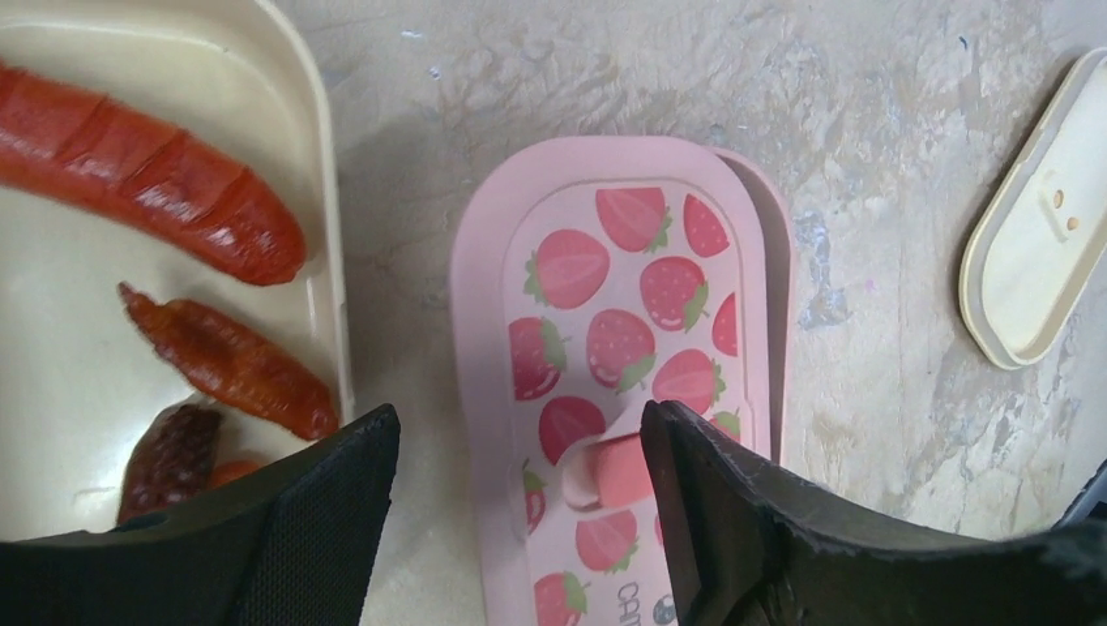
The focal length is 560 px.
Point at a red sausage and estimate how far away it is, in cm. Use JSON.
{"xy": [94, 155], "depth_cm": 12.7}
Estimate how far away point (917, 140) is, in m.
0.27
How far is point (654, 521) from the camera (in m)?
0.17
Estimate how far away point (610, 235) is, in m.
0.15
